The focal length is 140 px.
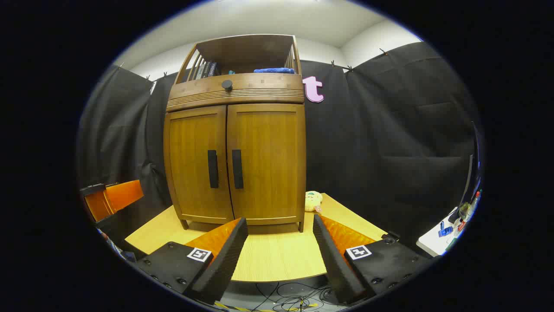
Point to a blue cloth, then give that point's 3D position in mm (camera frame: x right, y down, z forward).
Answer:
(273,70), at (-19, -445, 494)

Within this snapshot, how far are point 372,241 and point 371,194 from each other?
1166mm

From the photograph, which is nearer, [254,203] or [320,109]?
[254,203]

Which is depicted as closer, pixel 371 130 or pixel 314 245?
pixel 314 245

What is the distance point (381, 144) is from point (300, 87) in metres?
0.849

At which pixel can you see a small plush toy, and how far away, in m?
(313, 202), 0.782 m

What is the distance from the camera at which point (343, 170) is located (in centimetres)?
109.4

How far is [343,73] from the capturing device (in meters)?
1.008

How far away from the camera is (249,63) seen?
673mm

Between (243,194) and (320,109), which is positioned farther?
(320,109)

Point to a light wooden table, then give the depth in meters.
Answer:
[277,256], 0.426 meters

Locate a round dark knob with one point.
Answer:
(227,84)

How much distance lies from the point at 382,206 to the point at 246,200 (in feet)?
3.463

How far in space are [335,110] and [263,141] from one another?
0.878 metres

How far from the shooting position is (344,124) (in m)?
1.059

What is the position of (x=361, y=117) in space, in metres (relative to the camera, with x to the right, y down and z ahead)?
(0.742, -0.423, 1.013)

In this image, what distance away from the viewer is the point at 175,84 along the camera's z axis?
0.410 metres

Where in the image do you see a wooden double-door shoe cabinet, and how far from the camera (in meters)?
[235, 160], 0.455 meters

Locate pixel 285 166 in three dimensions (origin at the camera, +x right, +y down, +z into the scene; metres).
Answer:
(0.029, 0.031, 0.504)

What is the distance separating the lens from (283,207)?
0.532 meters

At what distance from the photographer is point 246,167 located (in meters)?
0.490

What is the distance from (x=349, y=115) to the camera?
3.455 ft
